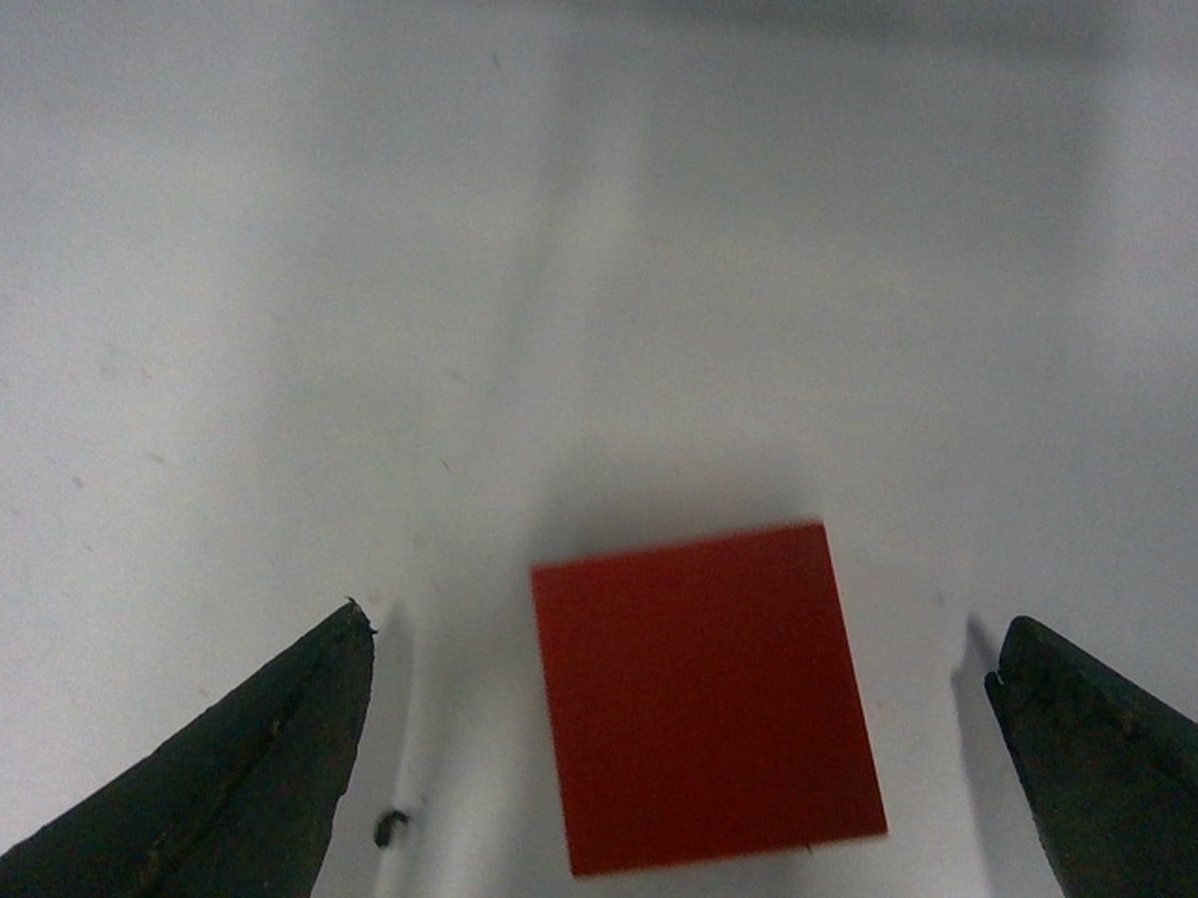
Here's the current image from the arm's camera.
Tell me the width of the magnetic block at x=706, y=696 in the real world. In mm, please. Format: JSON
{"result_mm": 35}

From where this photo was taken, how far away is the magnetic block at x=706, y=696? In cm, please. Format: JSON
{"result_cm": 8.5}

